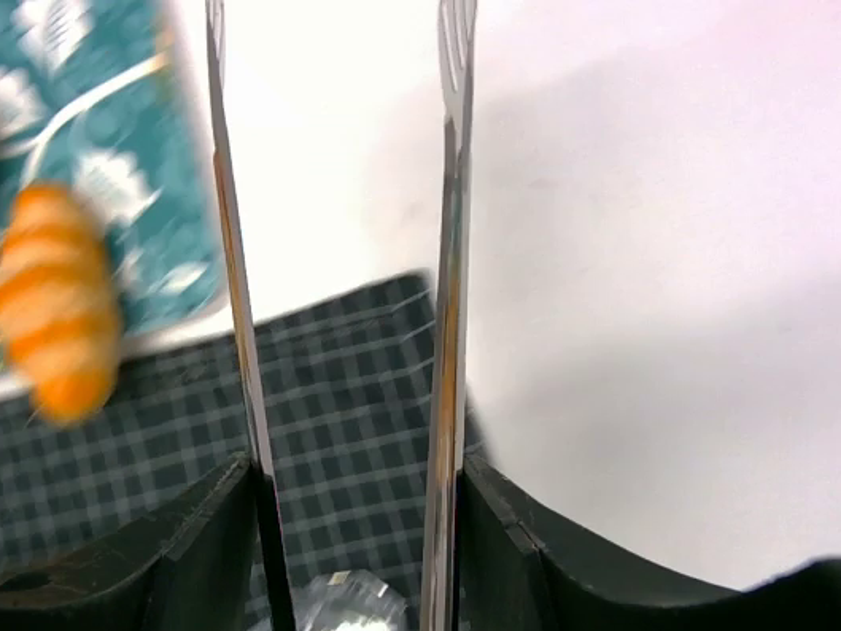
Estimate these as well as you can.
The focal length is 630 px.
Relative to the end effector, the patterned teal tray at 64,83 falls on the left.
